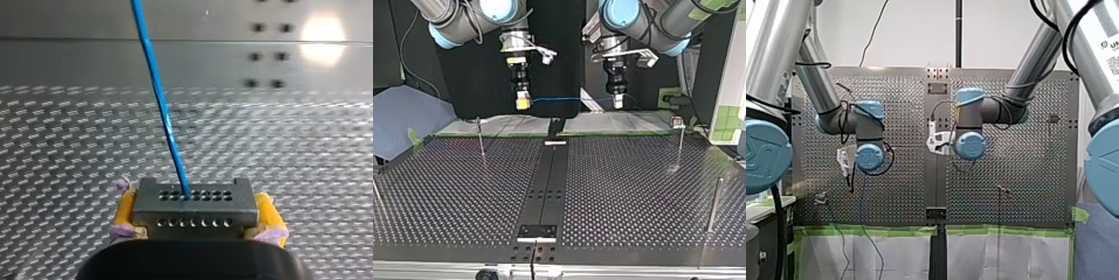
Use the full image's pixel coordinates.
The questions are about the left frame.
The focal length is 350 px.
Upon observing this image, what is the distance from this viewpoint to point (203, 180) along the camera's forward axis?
0.45 m

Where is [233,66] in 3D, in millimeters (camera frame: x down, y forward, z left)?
(-83, 403, -54)

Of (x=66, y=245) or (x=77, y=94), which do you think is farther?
(x=66, y=245)

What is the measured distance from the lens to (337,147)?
1.427ft

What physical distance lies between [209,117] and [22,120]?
222 mm

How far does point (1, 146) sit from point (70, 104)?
0.10 m

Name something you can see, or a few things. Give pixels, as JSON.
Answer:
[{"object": "grey perforated connector", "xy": [193, 202]}]

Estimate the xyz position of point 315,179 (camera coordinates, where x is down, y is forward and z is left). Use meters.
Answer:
(0.050, 0.448, -0.166)

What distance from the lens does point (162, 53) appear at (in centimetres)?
39.8

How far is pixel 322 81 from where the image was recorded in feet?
1.34

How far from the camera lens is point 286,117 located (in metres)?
0.42

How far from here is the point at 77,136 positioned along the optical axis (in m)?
0.43

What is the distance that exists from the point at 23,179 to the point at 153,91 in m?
0.20

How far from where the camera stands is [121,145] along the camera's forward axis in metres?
0.43

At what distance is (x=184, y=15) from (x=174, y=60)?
0.158ft

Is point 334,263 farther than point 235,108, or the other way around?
point 334,263

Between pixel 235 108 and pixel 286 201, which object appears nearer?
pixel 235 108

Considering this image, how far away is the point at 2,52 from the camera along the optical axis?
39.8 cm
